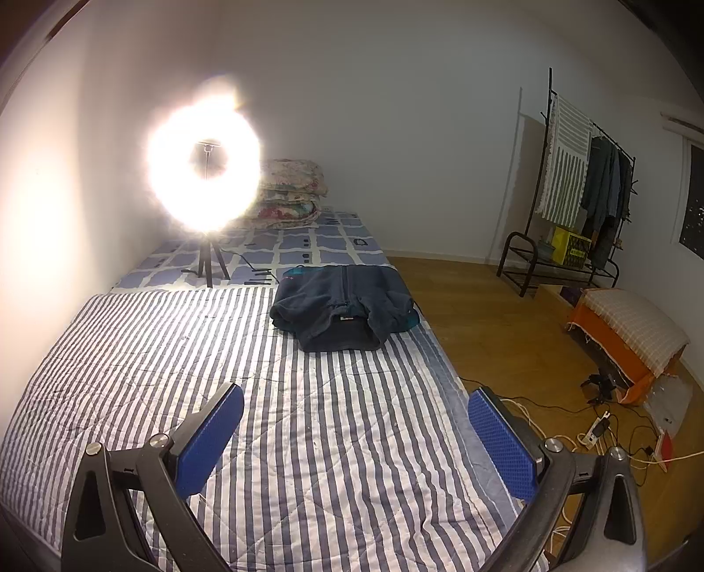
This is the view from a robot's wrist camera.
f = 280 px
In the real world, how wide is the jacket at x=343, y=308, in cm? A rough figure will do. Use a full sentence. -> The width across the jacket at x=343, y=308 works out to 30 cm.
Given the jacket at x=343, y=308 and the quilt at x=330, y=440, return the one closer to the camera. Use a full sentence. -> In the depth comparison of the jacket at x=343, y=308 and the quilt at x=330, y=440, the closer one is the quilt.
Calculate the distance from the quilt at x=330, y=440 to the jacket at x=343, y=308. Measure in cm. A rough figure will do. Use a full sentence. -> The quilt at x=330, y=440 and the jacket at x=343, y=308 sit about 26 cm from each other.
